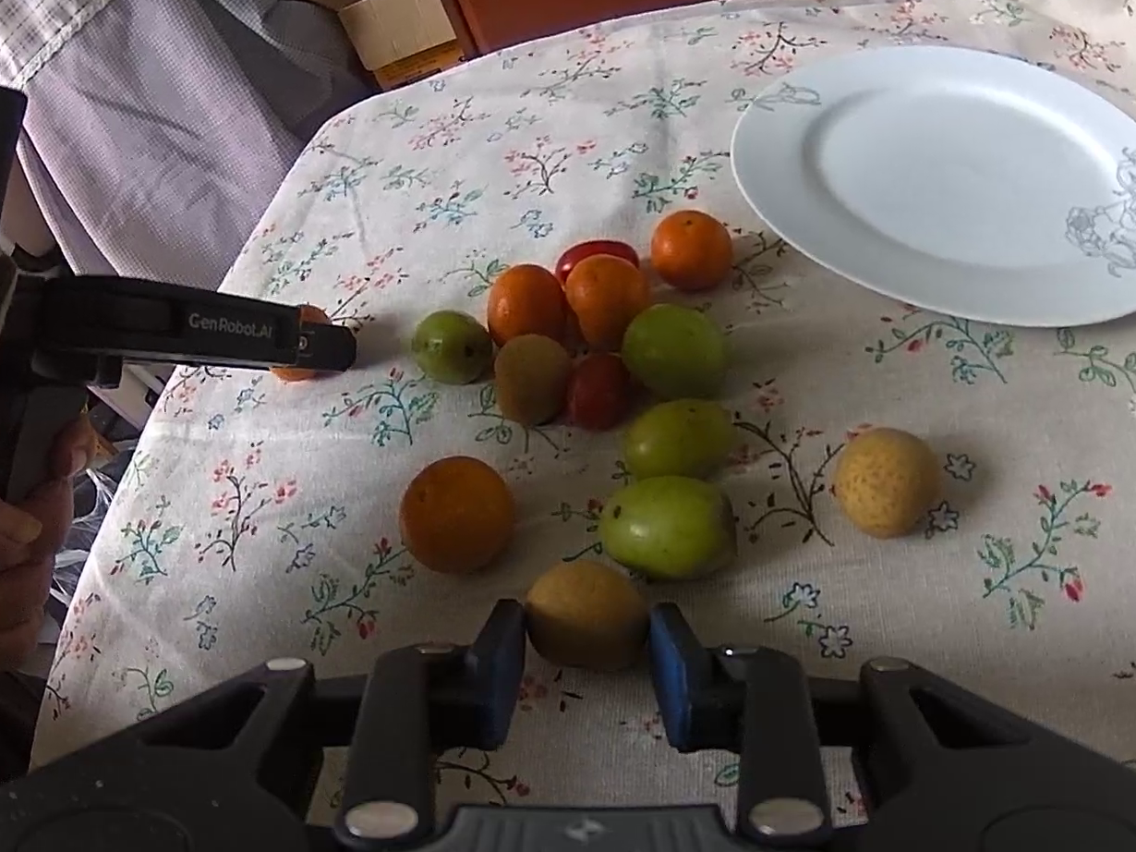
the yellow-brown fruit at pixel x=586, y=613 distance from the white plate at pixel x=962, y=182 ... 23.3 centimeters
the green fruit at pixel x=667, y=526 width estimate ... 3.6 centimeters
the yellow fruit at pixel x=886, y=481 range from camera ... 15.8 centimeters
